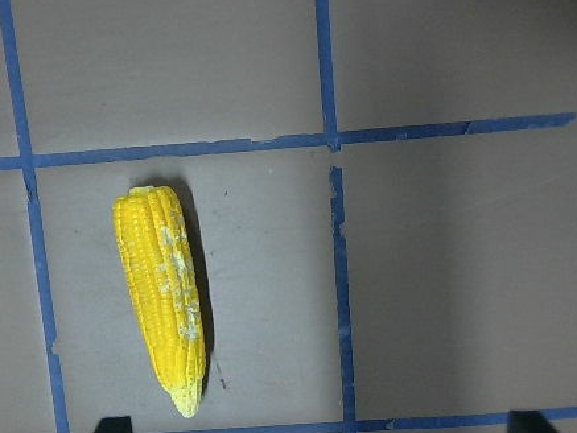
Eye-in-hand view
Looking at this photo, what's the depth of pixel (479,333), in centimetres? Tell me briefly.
Along the camera's viewing axis, pixel (479,333) is 49.7 centimetres out.
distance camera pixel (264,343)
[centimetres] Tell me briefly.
Seen from the camera, pixel (264,343) lies at a depth of 49.8 centimetres.
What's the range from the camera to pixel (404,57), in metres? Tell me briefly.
Pixel (404,57) has a depth from the camera of 0.458 metres.
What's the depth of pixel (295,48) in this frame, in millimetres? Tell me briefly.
Along the camera's viewing axis, pixel (295,48) is 457 millimetres out.
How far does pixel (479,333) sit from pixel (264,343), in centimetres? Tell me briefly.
Measured in 3D, the distance from pixel (264,343) to pixel (479,333) is 17.3 centimetres.
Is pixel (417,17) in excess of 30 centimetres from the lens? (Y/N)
Y.
